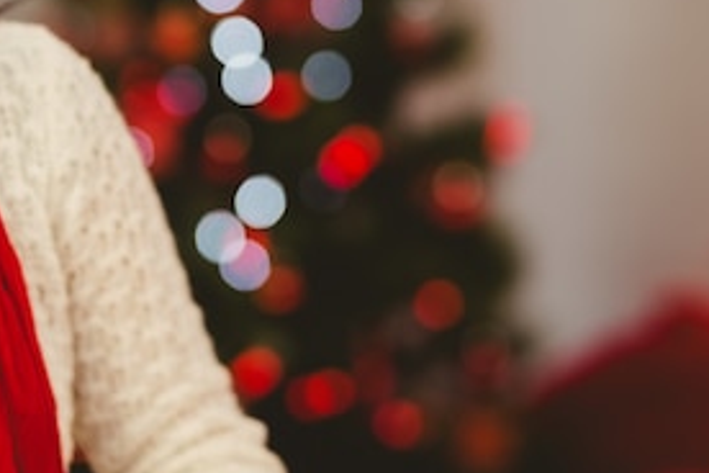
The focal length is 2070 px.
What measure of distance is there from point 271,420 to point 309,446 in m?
0.08

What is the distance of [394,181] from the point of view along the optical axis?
3152mm

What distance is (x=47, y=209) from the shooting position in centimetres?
147

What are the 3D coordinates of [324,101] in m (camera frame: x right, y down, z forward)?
(-0.04, -0.20, 3.05)

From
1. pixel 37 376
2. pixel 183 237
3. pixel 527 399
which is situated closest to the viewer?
pixel 37 376

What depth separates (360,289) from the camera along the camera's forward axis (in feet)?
10.3

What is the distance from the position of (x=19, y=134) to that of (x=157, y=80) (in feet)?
4.96

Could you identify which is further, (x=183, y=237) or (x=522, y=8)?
(x=522, y=8)

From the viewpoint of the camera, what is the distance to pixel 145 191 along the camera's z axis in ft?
4.97

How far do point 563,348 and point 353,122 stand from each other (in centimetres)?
95

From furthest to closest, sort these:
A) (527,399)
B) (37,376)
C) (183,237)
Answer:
(527,399) → (183,237) → (37,376)

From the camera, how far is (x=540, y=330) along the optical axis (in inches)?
148

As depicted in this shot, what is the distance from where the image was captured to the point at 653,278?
3.84 meters

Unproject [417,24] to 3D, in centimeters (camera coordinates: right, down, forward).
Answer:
(10, -32, 314)

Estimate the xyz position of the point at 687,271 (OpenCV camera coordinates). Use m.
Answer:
(0.60, 0.06, 3.80)

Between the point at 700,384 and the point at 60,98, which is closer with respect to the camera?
the point at 60,98

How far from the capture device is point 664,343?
3.50 meters

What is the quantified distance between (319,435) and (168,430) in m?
1.71

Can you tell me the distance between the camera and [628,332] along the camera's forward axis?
3645mm

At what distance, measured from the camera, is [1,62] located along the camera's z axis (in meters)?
1.49

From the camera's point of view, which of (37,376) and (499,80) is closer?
(37,376)

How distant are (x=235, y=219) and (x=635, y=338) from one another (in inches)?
34.0

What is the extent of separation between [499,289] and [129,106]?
2.17 ft
